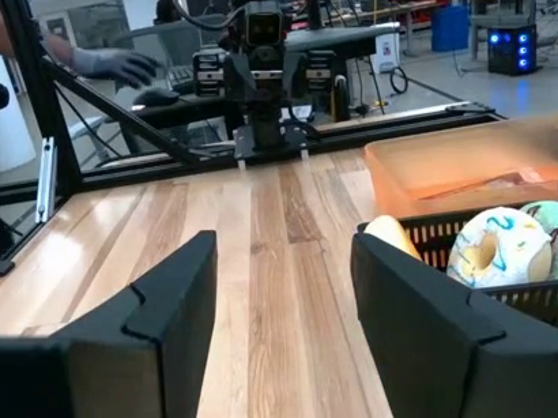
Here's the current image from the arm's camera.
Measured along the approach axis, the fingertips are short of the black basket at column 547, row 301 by 13.9 centimetres.
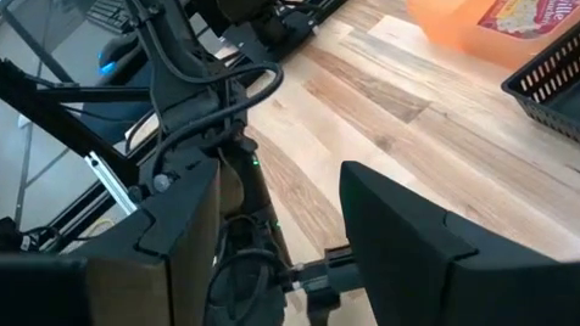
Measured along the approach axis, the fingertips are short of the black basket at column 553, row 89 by 27.5 centimetres.
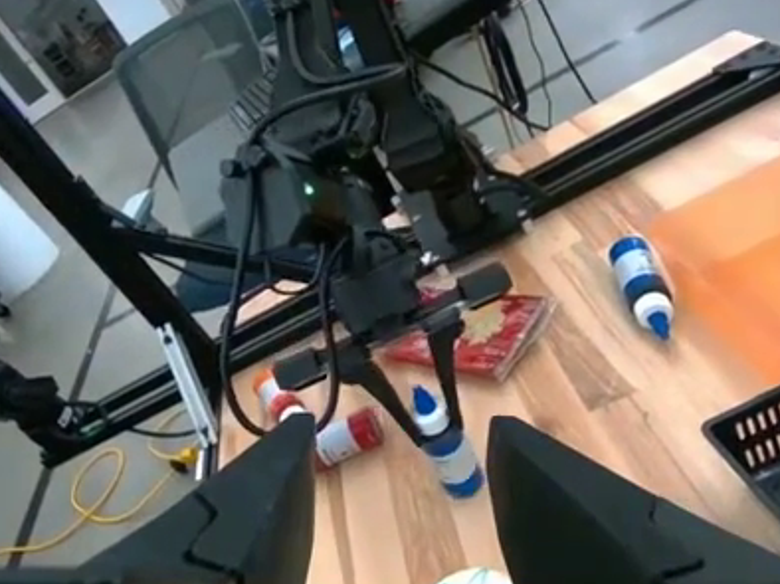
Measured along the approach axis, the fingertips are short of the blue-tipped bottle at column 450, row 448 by 32.0 centimetres.
